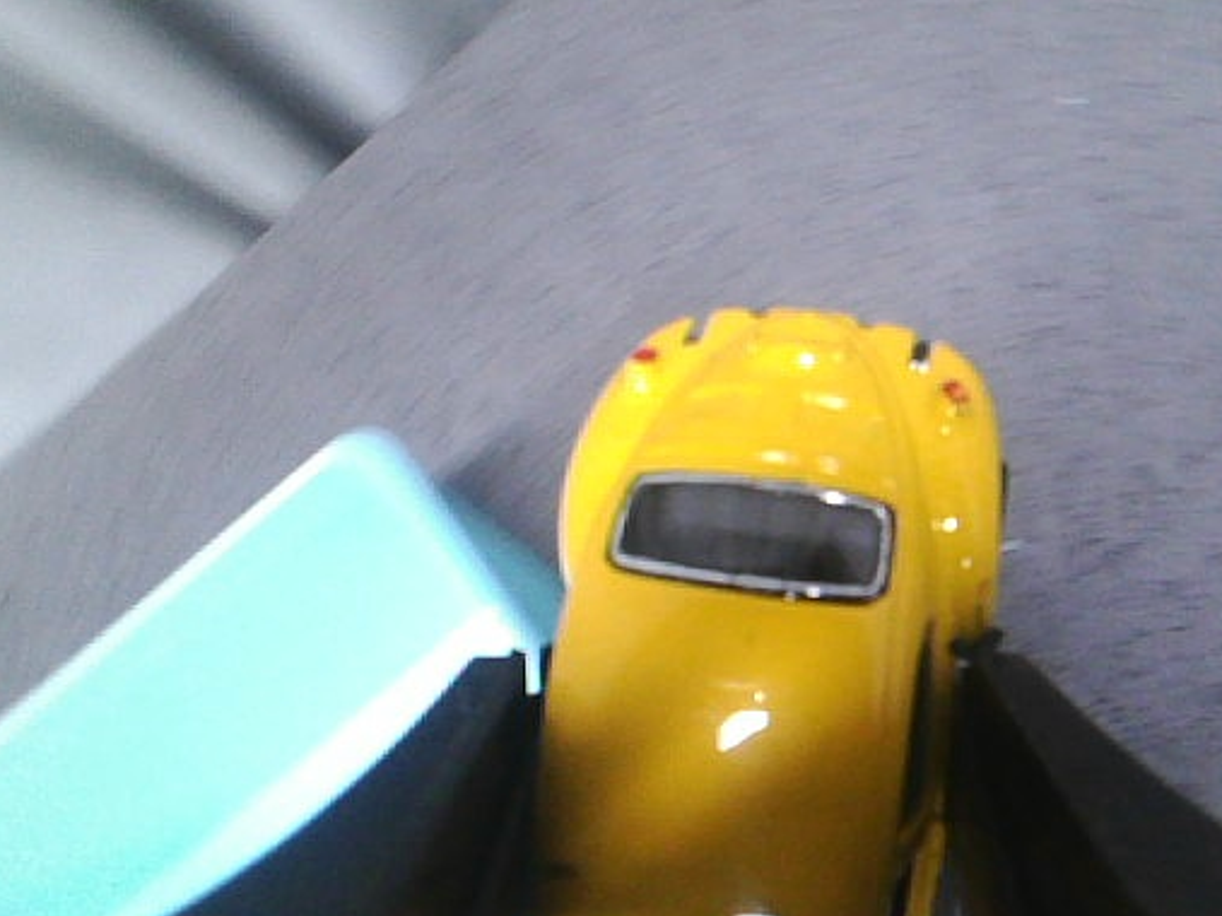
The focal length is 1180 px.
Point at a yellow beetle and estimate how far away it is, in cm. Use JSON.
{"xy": [782, 514], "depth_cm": 10.8}
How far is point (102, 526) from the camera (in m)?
0.434
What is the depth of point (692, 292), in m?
0.396
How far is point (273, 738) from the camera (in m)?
0.360
